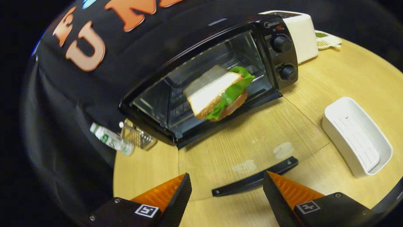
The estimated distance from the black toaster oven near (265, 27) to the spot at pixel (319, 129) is 22.0 cm.
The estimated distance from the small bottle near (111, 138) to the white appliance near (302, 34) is 64.9 cm.
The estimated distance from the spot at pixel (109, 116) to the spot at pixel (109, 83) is 30.6 cm.
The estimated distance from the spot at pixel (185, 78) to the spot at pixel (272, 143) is 32.6 cm.
